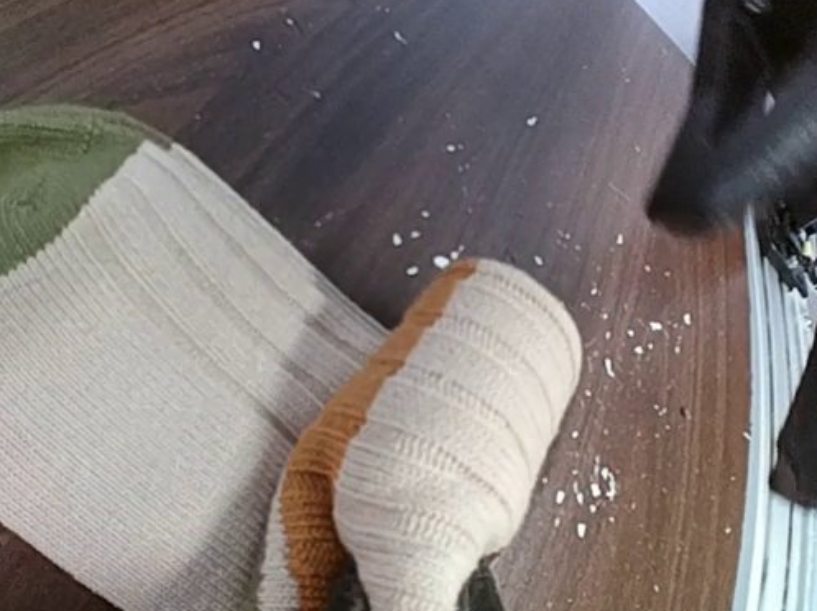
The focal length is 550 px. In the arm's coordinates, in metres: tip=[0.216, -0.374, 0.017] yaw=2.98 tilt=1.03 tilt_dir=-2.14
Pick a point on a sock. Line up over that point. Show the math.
Sock: pixel (102, 342)
Where the gripper would land: (413, 578)
Error right in the picture ≈ -0.060 m
Error up in the picture ≈ 0.040 m
Picture right, in the arm's axes = (cos(yaw), sin(yaw)) = (cos(2.98), sin(2.98)) = (-0.987, 0.161)
Picture up, in the arm's axes = (-sin(yaw), cos(yaw)) = (-0.161, -0.987)
Move = error right * picture right + error up * picture up = -0.060 * (-0.987, 0.161) + 0.040 * (-0.161, -0.987) = (0.053, -0.049) m
Goal = tip + move = (0.216, -0.374) + (0.053, -0.049) = (0.269, -0.423) m
Length of the move = sqrt(0.053^2 + (-0.049)^2) = 0.072 m
Lined up to begin with (within 0.02 m)? 0.072 >= 0.02, so no
